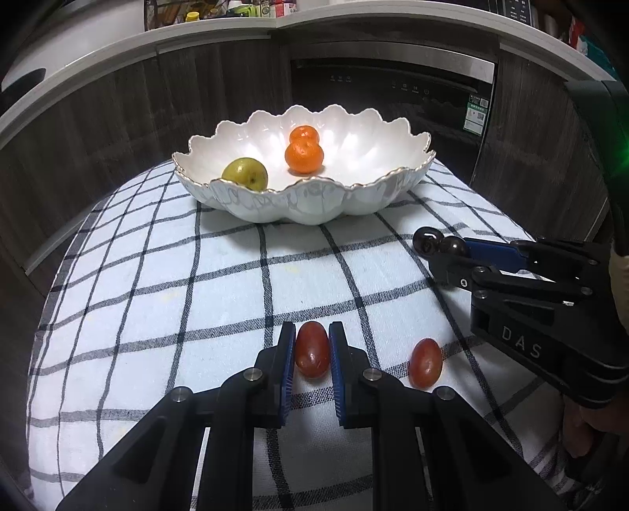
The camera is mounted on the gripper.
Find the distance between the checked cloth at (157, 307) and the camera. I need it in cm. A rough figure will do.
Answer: 16 cm
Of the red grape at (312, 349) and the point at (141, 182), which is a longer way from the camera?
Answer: the point at (141, 182)
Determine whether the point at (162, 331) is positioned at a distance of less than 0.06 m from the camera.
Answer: no
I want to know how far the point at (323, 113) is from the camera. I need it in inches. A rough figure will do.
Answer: 13 in
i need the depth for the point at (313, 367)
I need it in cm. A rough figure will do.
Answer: 10 cm
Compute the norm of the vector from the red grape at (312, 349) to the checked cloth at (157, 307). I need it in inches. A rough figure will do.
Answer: 5 in
